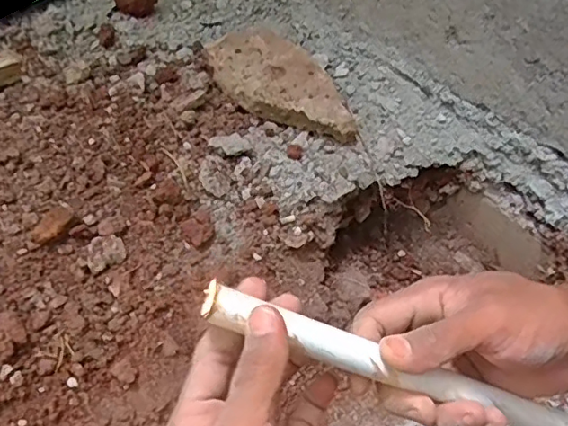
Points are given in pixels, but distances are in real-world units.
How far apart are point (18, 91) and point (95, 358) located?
470mm

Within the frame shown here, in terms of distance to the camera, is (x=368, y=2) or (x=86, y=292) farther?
(x=368, y=2)

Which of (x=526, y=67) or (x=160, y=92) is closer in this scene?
(x=526, y=67)

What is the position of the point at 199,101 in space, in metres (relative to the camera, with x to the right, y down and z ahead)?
(-0.132, -0.174, 0.844)

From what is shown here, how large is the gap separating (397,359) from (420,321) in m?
0.04

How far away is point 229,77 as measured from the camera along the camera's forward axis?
859 mm

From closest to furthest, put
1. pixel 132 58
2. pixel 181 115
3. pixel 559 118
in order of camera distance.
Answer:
pixel 559 118
pixel 181 115
pixel 132 58

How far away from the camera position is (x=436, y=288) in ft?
1.09

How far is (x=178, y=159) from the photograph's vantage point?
2.590 feet

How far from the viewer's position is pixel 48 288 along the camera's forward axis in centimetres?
63.8

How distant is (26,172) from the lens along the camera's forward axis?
2.243 ft

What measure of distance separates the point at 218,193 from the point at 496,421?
52.1 centimetres

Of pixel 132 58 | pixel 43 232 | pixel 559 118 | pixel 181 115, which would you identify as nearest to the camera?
pixel 43 232

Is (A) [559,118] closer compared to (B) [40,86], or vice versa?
(A) [559,118]

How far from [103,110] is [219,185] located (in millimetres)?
219

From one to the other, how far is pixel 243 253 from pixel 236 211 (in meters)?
0.06

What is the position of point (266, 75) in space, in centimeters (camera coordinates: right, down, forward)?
(-2.8, -21.7, 86.0)

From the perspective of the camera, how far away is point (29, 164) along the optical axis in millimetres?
691

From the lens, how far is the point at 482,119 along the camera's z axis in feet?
2.66

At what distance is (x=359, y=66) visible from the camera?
0.92 m

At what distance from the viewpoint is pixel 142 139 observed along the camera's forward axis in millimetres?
800

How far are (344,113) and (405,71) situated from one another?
14.2 centimetres

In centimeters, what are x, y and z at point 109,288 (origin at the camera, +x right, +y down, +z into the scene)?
(-21.3, 9.2, 66.4)
